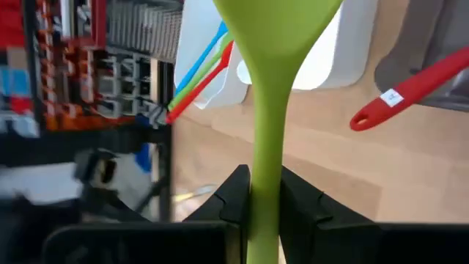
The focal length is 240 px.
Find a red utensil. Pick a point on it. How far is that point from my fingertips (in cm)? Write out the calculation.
Where the fingertips would meet: pixel (258, 174), depth ≈ 10.9 cm
Red utensil: pixel (410, 92), depth ≈ 16.4 cm
Forward = object depth − fingertip depth = 16.4 − 10.9 = 5.5 cm
Right of the fingertips ≈ 11.2 cm
Down from the fingertips ≈ -4.7 cm
Distance = √(forward² + right² + down²) = √(5.5² + 11.2² + (-4.7)²) = 13.3 cm
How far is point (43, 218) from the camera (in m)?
0.242
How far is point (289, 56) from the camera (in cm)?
7.8
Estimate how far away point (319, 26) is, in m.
0.081
